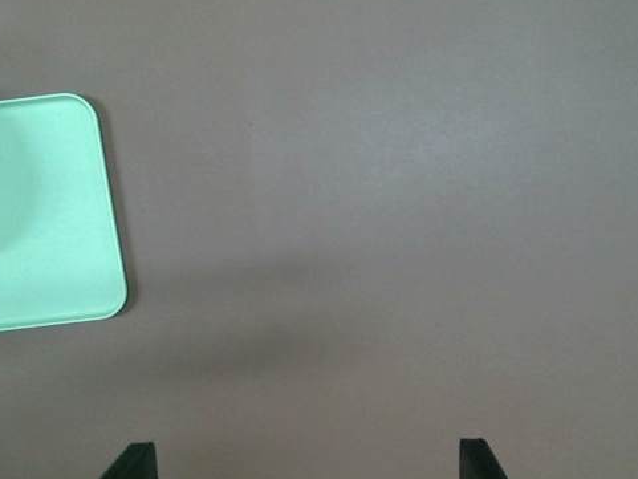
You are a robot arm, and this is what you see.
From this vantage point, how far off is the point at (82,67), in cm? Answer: 60.7
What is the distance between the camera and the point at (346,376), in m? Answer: 0.623
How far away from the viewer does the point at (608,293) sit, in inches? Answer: 23.5
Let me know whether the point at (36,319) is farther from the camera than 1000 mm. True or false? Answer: False.
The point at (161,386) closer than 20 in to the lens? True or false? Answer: False.
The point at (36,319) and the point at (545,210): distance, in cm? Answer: 62.5
